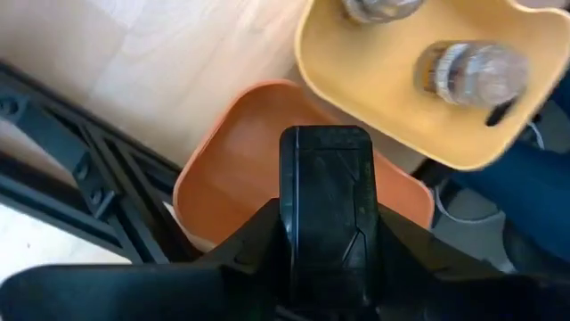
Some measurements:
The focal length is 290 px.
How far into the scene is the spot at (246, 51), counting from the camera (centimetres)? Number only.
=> 19.3
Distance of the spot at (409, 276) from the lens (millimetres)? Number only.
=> 65
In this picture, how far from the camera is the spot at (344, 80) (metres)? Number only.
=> 0.206
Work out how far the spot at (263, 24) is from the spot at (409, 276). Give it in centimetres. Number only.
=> 17.6
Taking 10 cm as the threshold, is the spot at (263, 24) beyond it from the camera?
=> yes
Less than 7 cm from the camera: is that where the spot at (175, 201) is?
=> no
